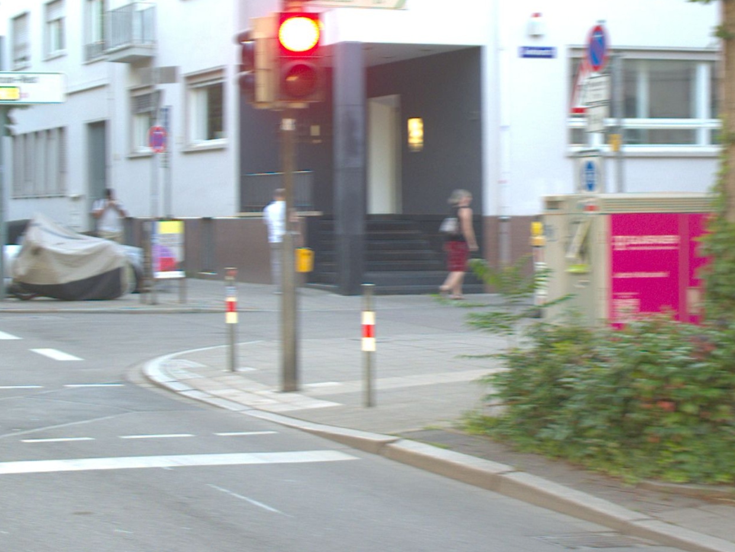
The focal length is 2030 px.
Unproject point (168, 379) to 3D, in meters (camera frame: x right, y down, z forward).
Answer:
(-1.84, 0.95, 18.77)

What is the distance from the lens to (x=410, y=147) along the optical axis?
125 ft

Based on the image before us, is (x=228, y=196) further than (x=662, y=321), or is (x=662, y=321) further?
(x=228, y=196)

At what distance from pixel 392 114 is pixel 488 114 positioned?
4415mm

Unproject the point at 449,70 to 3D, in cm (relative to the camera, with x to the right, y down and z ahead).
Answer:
(143, -356, 3539)

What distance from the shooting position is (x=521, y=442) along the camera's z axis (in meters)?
12.8

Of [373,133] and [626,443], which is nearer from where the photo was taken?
[626,443]

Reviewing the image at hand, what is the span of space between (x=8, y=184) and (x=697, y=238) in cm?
4734

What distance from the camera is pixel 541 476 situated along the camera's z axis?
11781 millimetres

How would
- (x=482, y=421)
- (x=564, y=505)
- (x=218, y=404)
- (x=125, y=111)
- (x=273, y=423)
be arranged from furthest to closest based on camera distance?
1. (x=125, y=111)
2. (x=218, y=404)
3. (x=273, y=423)
4. (x=482, y=421)
5. (x=564, y=505)

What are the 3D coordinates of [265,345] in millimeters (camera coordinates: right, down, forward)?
(-1095, 741, 21742)

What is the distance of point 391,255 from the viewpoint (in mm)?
35137

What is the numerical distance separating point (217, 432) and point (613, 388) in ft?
12.8

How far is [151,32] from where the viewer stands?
140ft

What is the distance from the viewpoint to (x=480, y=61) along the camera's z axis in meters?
34.0

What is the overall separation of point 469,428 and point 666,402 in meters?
3.01

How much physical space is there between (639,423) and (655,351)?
532 millimetres

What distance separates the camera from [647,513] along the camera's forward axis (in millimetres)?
10636

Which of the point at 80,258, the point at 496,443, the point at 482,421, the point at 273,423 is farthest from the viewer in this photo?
the point at 80,258

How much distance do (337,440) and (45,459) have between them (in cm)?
228

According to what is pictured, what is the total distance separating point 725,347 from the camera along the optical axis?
1145 cm

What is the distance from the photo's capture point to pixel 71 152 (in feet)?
172

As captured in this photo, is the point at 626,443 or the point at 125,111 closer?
the point at 626,443
